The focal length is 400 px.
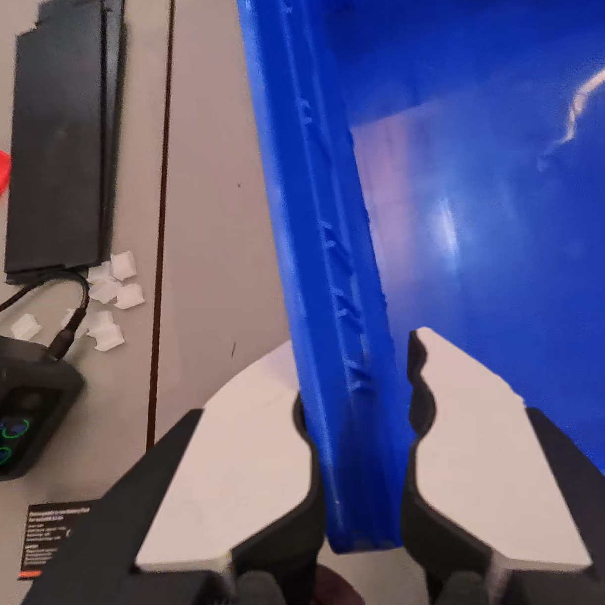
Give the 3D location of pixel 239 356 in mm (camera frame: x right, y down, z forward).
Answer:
(-32, 32, 221)

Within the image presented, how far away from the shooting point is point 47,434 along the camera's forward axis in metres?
0.251

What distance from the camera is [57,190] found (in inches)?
12.03

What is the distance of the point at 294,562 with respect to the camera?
0.068 meters

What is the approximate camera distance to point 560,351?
6.31 inches

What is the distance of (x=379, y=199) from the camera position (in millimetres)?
213

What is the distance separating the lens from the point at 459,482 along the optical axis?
66 millimetres

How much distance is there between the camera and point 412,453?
74mm

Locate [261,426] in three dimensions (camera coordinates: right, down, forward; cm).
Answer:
(-0.8, 2.8, 8.6)

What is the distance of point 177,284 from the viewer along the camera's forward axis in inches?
9.72

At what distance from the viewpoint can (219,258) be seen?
0.243m

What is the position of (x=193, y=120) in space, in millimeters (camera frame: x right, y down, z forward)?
(-62, -105, 280)
